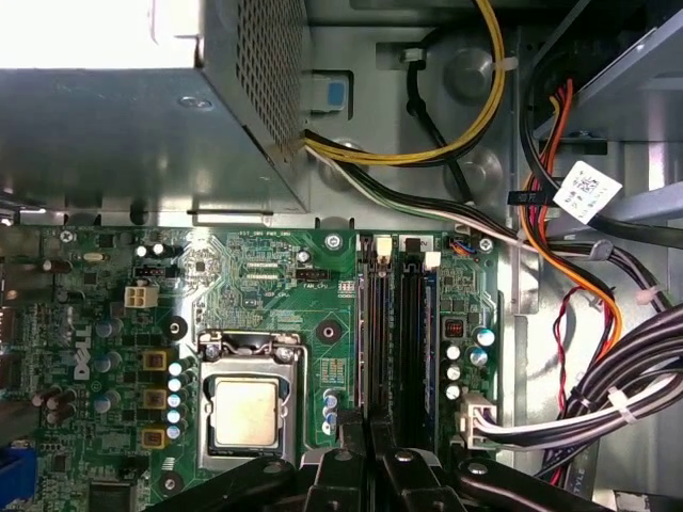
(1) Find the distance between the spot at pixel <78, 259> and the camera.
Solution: 8.2 inches
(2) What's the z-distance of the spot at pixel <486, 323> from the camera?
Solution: 7.8 inches
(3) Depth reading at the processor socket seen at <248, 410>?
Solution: 7.7 inches
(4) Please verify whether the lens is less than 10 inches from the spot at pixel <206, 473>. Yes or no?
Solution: yes
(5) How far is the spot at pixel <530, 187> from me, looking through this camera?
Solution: 6.9 inches
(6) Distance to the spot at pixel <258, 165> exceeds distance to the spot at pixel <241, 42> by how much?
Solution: 1.4 inches
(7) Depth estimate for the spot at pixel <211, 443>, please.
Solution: 7.8 inches
